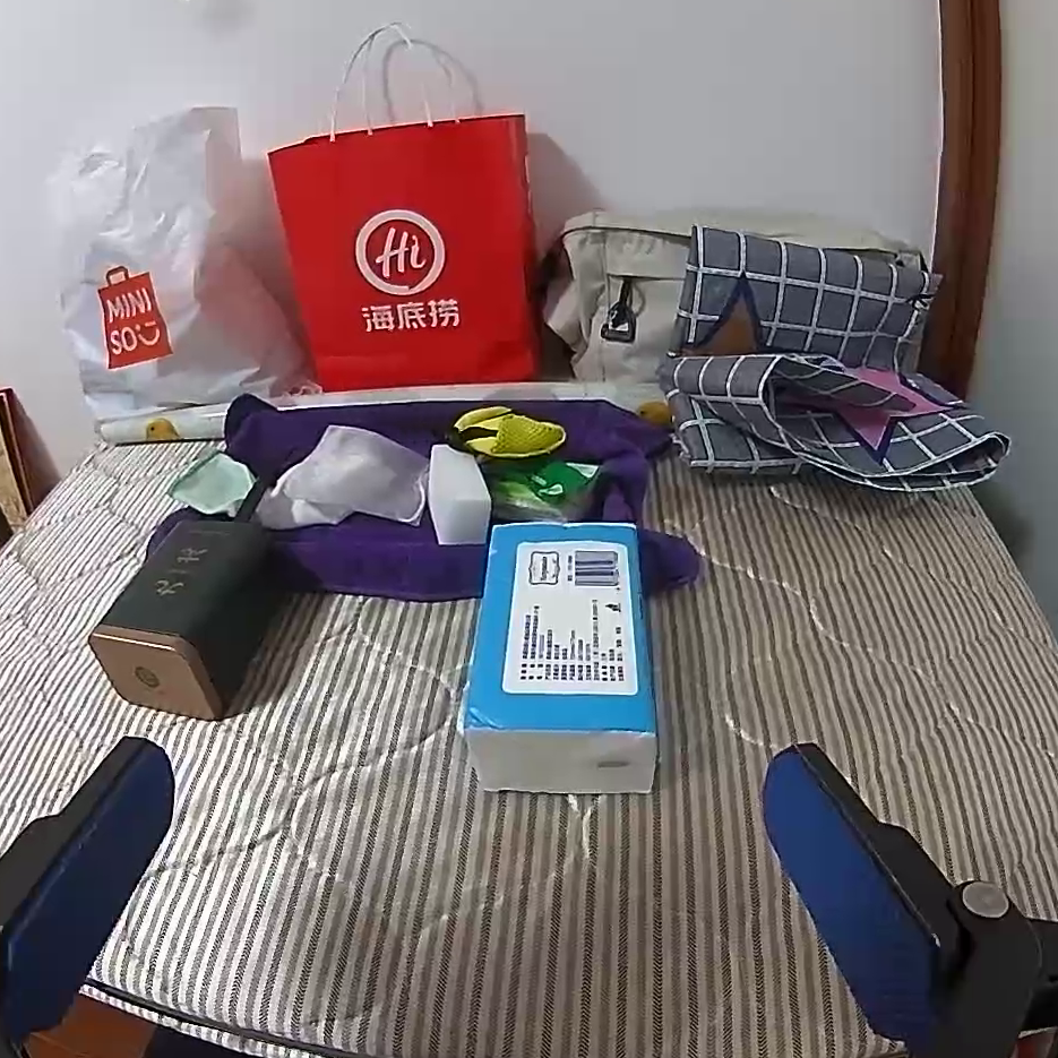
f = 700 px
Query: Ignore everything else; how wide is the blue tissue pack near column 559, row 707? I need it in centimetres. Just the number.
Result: 8.9
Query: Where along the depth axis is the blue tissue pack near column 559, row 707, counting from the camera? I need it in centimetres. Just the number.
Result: 31.4
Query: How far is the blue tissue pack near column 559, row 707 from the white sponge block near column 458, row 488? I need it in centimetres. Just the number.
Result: 20.3
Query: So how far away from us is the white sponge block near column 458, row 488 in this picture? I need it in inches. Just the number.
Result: 18.7
